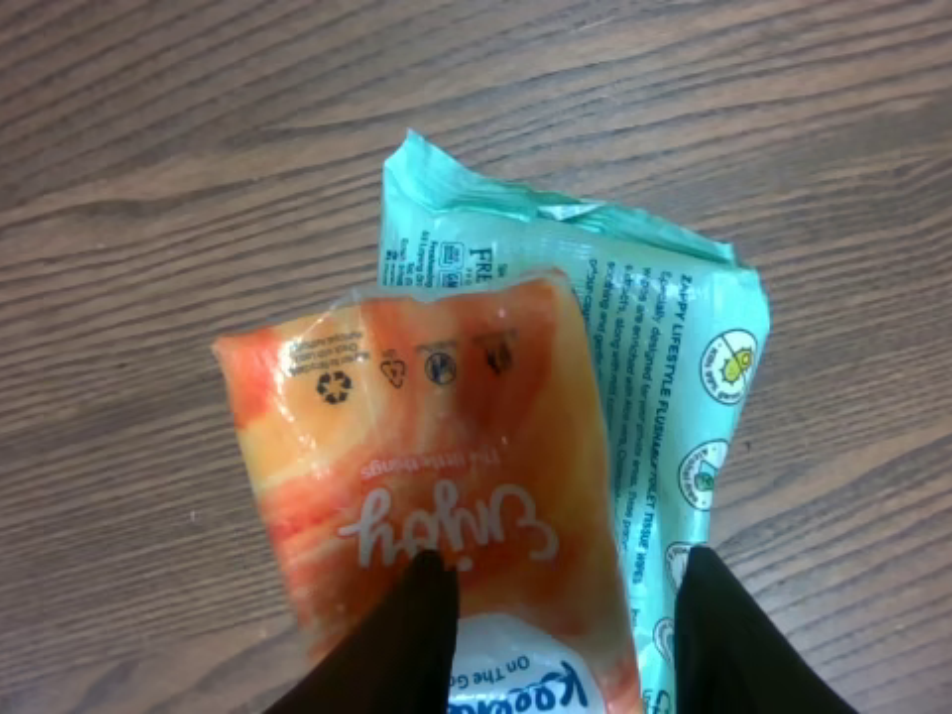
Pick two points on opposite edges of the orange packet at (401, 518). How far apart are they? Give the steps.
Real size ≈ 5.0 cm
Opposite edges: (270, 536), (606, 491)
Size in pixels = √((606 − 270)² + (536 − 491)²) = 339 px
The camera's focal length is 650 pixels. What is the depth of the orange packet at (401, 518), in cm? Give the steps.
Depth = focal length × real size / size in pixels = 650 × 5.0 / 339 = 9.6 cm
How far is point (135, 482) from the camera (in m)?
0.227
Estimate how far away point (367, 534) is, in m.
0.093
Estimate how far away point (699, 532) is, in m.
0.111
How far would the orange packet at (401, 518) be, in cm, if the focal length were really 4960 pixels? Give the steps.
Depth = focal length × real size / size in pixels = 4960 × 5.0 / 339 = 73.2 cm
